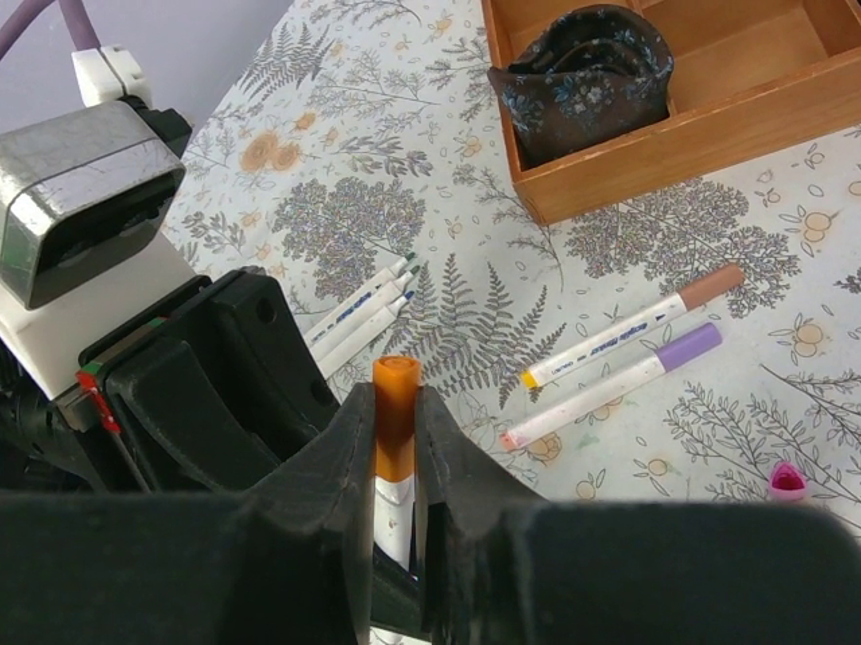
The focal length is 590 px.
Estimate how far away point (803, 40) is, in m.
0.320
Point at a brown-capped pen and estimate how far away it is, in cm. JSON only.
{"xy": [630, 323], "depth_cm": 30.3}
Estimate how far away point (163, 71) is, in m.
0.624
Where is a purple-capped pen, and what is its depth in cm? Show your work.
Position in the image: (618, 387)
Endpoints: (505, 447), (717, 330)
Apparent span = sqrt((717 - 505)^2 + (447 - 330)^2) = 242 px
Physical span: about 12.1 cm
Distance = focal length * physical span / apparent span = 590 * 12.1 / 242 = 29.5 cm
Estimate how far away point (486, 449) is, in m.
0.330
